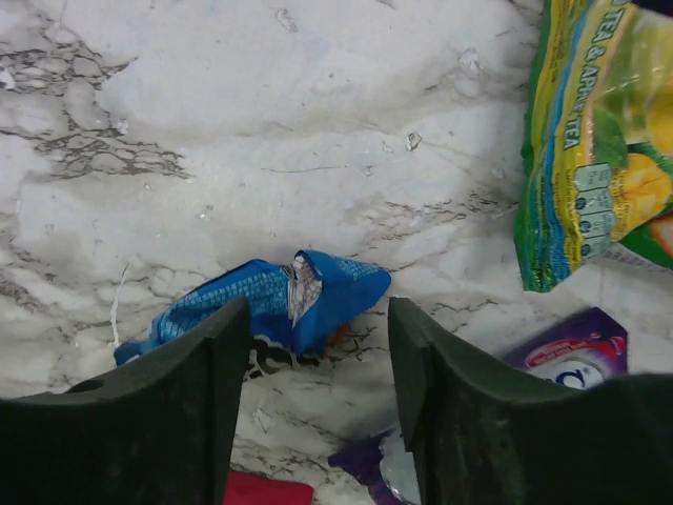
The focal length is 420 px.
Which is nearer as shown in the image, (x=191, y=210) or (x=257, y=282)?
(x=257, y=282)

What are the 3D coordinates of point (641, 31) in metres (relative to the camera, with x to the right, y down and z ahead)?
(0.097, -0.071, 0.131)

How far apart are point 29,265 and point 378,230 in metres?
0.158

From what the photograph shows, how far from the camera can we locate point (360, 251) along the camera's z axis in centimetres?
18.8

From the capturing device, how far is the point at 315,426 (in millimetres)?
189

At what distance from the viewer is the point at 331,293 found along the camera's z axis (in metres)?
0.153

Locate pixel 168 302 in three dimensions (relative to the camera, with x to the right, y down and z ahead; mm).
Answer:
(-77, 22, 186)

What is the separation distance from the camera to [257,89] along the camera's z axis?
18.5 cm

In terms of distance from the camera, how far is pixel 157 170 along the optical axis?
185mm

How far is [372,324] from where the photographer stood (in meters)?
0.189

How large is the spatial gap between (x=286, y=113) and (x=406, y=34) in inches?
2.57

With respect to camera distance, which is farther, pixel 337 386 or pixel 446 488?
pixel 337 386

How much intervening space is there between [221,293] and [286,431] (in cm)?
7.9

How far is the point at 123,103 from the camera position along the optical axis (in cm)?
18.4

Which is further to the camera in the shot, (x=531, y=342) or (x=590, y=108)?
(x=531, y=342)

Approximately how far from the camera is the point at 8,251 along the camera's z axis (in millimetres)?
184

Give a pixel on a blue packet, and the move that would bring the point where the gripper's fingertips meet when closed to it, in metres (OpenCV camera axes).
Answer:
(337,290), offset (0.006, -0.005, 0.005)

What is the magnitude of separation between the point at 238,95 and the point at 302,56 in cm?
3.4
